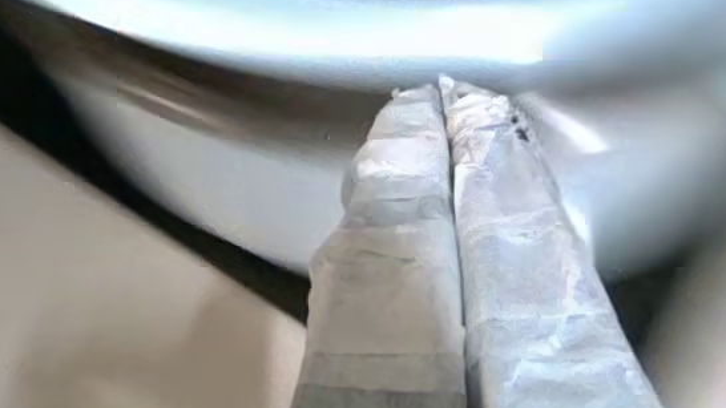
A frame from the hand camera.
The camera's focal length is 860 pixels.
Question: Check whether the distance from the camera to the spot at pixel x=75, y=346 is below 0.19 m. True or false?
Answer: false

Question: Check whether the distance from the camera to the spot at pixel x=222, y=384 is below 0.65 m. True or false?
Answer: true

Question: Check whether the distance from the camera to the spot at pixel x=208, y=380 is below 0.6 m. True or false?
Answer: true

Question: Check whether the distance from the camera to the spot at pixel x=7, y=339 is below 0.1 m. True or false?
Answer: false

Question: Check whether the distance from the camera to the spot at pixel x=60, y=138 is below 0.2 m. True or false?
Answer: false

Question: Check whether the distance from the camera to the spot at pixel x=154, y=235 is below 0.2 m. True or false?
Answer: false

